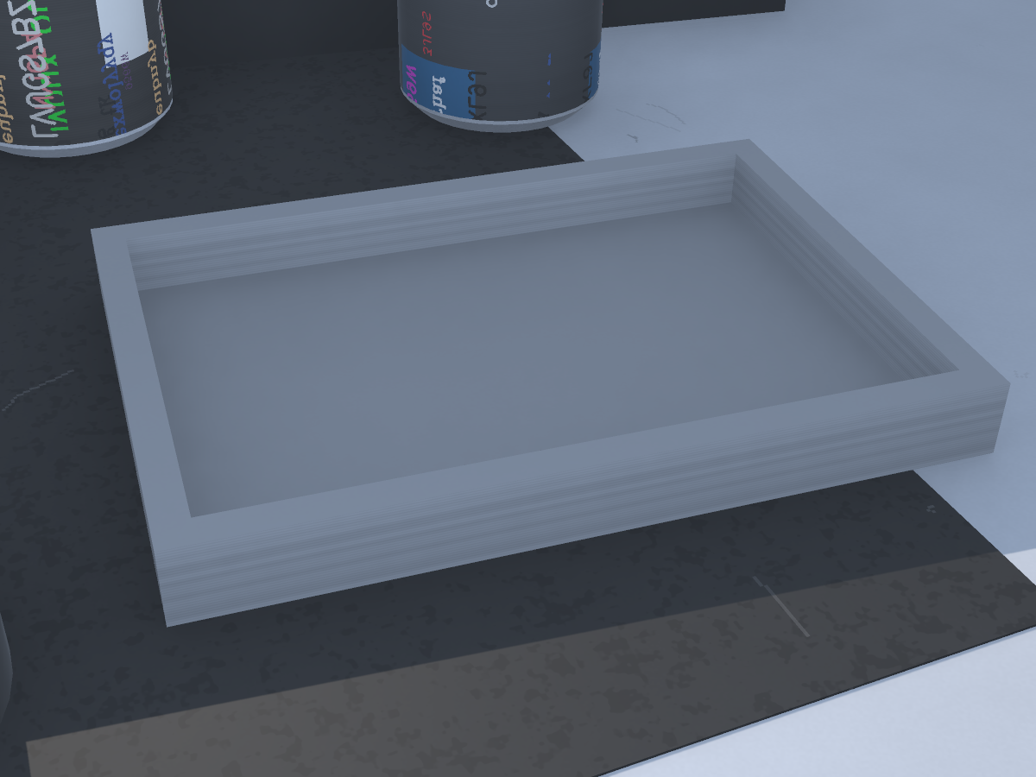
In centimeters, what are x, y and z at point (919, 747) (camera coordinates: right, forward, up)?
(5.7, 20.9, -5.1)

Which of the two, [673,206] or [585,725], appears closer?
[585,725]

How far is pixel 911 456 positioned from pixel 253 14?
0.768 feet

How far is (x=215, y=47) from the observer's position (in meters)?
0.41

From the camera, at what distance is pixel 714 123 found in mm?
383

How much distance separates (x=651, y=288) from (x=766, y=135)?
91 mm

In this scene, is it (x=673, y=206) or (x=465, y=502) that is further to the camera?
(x=673, y=206)

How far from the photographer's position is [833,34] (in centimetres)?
43.6

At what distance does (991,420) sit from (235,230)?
0.15 meters

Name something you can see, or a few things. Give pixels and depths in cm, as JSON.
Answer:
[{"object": "tray", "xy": [508, 367], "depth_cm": 28.1}]

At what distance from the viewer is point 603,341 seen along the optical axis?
28.9 cm

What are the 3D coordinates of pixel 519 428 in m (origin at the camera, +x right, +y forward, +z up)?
(0.000, 0.265, -0.007)

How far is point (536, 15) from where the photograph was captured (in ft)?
1.16

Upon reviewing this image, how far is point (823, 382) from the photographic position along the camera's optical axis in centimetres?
27.8

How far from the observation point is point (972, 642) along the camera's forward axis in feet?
0.74

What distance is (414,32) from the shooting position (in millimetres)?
366

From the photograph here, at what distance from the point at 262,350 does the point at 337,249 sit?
0.122 ft

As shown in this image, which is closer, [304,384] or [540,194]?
[304,384]
